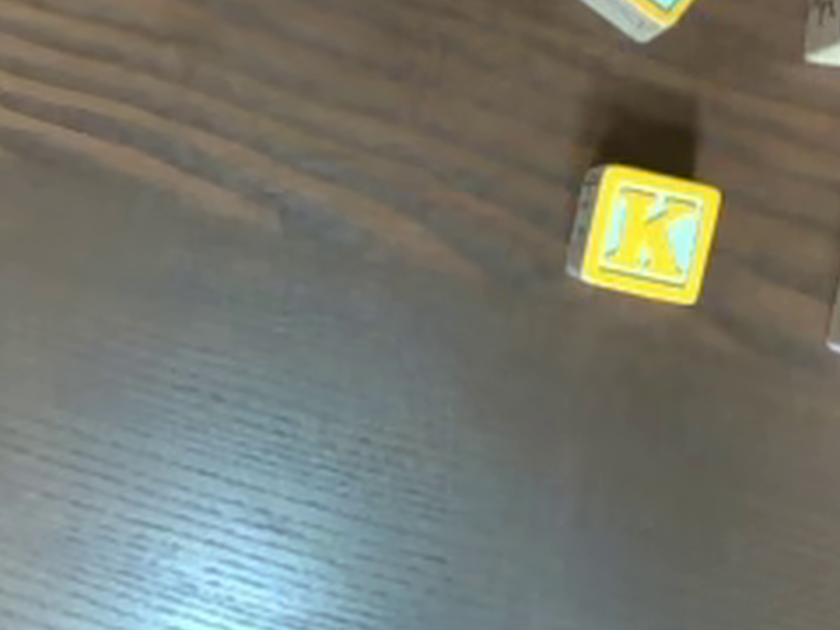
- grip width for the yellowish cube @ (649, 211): 1.3 in
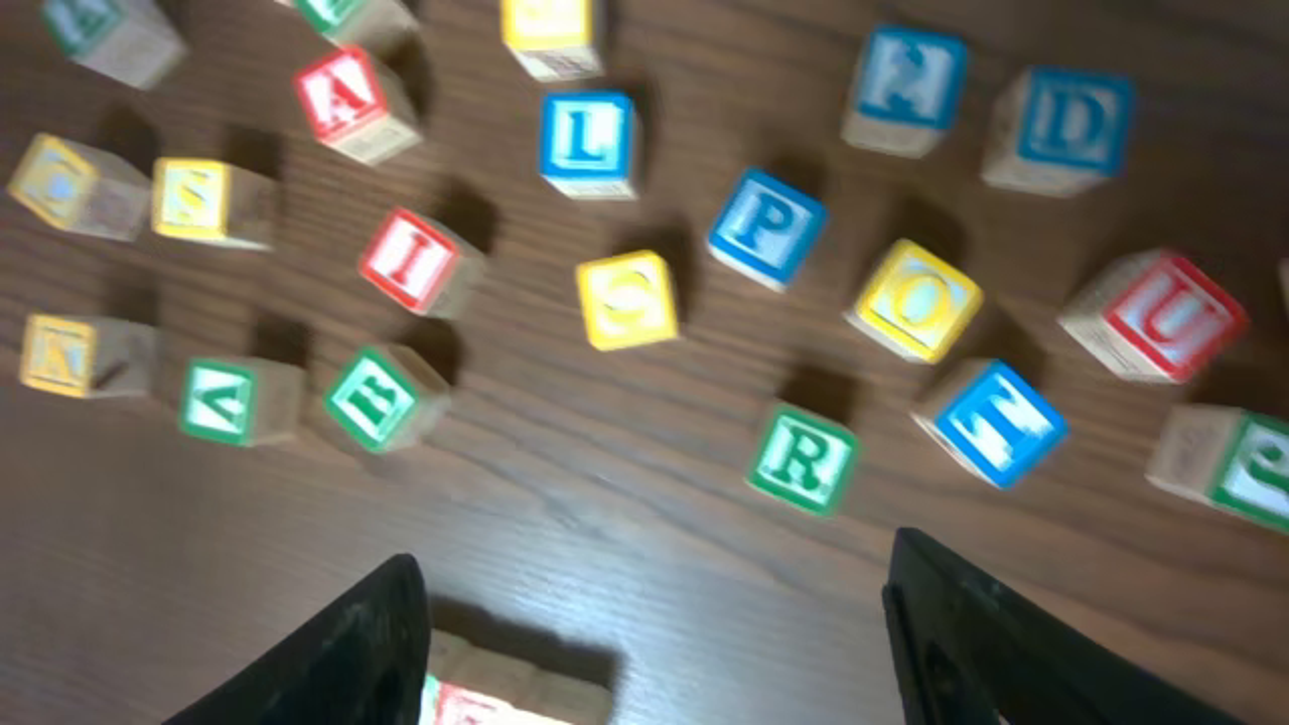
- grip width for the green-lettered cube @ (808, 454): 1.2 in
